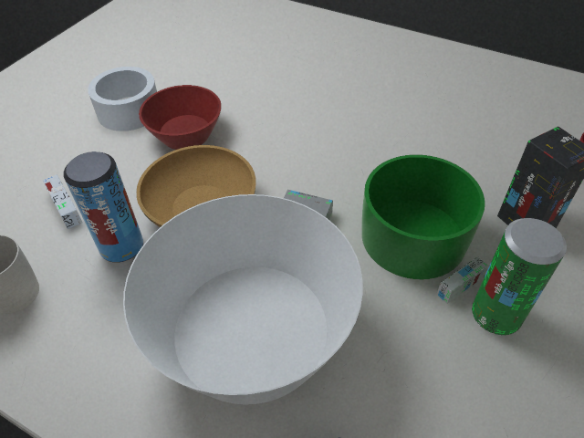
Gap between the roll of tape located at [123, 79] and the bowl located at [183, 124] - 0.6 cm
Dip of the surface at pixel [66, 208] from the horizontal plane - 2°
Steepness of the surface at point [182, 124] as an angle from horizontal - 0°
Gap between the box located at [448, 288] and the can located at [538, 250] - 1.5 cm
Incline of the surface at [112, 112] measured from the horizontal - 90°
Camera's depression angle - 49°
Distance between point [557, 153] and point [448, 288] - 18.2 cm
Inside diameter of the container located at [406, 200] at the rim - 12.3 cm
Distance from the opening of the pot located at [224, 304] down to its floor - 9.1 cm
